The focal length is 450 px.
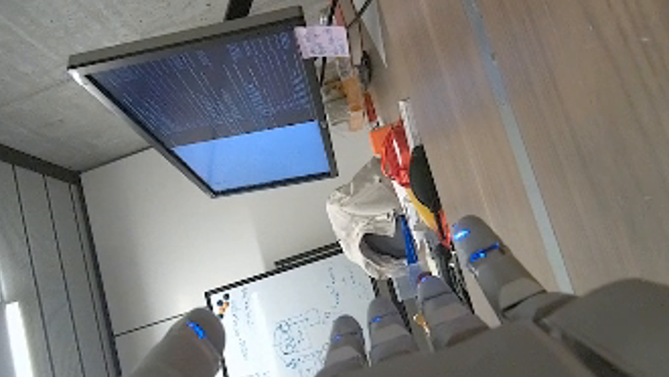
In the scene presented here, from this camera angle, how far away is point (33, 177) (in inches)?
81.67

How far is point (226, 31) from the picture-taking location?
673mm

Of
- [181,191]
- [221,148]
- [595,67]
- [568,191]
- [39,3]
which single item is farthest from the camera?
[181,191]

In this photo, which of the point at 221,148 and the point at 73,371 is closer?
the point at 221,148

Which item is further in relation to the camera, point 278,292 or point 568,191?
point 278,292

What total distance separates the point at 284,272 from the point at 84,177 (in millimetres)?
1315

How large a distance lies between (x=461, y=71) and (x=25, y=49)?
1.63 meters

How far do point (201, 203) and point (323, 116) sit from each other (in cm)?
161.8

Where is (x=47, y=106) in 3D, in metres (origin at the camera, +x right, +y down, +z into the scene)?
(-1.168, -0.300, 1.799)

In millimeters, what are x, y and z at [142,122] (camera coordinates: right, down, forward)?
(-354, -108, 824)

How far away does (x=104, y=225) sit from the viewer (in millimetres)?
2380

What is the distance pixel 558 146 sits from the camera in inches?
8.98

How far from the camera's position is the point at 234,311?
78.18 inches

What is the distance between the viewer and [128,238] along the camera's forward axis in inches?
93.03

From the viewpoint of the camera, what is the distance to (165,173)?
7.938 feet

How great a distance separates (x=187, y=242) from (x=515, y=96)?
7.500 ft

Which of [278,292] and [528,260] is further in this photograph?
[278,292]

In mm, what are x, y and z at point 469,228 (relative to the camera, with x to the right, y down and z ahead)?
(49, 14, 167)

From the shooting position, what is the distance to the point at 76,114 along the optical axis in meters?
1.90

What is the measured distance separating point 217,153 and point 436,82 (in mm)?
680

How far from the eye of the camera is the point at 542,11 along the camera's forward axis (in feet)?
0.70

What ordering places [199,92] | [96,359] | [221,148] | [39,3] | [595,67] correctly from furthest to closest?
[96,359], [39,3], [221,148], [199,92], [595,67]

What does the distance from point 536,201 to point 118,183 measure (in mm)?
2517
